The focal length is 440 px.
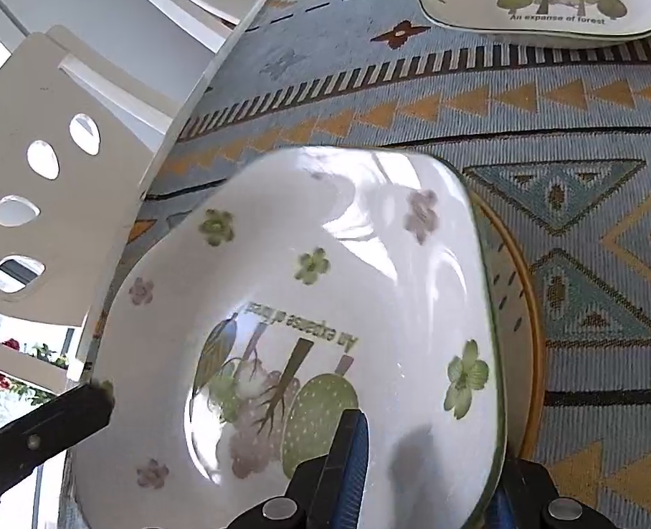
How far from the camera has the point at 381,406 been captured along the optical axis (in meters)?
0.13

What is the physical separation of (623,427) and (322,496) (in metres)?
0.10

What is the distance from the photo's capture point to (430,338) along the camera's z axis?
0.13 metres

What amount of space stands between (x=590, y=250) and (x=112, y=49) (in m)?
0.84

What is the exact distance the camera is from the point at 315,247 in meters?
0.18

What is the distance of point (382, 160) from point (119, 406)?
0.15 m

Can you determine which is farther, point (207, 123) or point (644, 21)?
point (207, 123)

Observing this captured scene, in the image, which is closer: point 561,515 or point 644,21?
point 561,515

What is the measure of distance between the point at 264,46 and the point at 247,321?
0.988 ft

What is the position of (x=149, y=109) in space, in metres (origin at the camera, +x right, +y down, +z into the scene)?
(-0.225, -0.194, 0.497)

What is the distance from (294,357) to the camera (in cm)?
16.3

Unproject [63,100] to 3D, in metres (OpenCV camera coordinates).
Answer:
(-0.308, -0.191, 0.418)

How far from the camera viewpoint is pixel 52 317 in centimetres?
38.0

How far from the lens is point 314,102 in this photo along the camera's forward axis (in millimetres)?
283

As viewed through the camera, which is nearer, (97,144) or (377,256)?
(377,256)

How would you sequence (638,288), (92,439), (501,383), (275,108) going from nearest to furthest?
1. (501,383)
2. (638,288)
3. (92,439)
4. (275,108)

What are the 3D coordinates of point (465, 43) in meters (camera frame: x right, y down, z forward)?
(0.083, -0.147, 0.252)

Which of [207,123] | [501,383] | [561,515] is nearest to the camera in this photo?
[561,515]

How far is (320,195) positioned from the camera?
0.577ft

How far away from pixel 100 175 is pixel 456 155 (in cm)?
40.2

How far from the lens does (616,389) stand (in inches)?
4.77

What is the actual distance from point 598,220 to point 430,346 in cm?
9.5

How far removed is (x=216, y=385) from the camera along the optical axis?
0.577 feet
